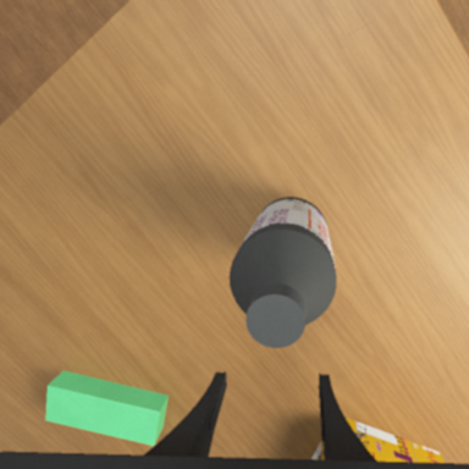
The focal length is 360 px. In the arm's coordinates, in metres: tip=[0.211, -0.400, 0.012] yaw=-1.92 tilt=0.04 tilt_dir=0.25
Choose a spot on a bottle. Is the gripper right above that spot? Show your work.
Bottle: at (285, 271)
Spot straight below the gripper: (281, 317)
Offset right in the image: about 0.000 m
Offset up in the image: about 0.014 m
Image right, in the arm's axes = (cos(yaw), sin(yaw)) = (cos(-1.92), sin(-1.92)) = (-0.342, -0.940)
Image up, in the arm's axes = (-sin(yaw), cos(yaw)) = (0.940, -0.342)
Move = offset right * image right + offset up * image up = 0.000 * (-0.342, -0.940) + 0.014 * (0.940, -0.342) = (0.013, -0.005) m
New position = tip + move = (0.211, -0.400) + (0.013, -0.005) = (0.224, -0.405) m
Distance to move = sqrt(0.013^2 + (-0.005)^2) = 0.014 m
Lined up (within 0.02 m)? 0.014 < 0.02, so yes
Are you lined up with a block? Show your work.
Block: at (106, 407)
Spot straight below the gripper: (281, 317)
Offset right in the image: about -0.195 m
Offset up in the image: about -0.188 m
Image right, in the arm's axes = (cos(yaw), sin(yaw)) = (cos(-1.92), sin(-1.92)) = (-0.342, -0.940)
Image up, in the arm's axes = (-sin(yaw), cos(yaw)) = (0.940, -0.342)
Move = offset right * image right + offset up * image up = -0.195 * (-0.342, -0.940) + (-0.188) * (0.940, -0.342) = (-0.110, 0.248) m
New position = tip + move = (0.211, -0.400) + (-0.110, 0.248) = (0.101, -0.152) m
Distance to move = sqrt((-0.110)^2 + 0.248^2) = 0.271 m
Lined up (within 0.02 m)? 0.271 >= 0.02, so no
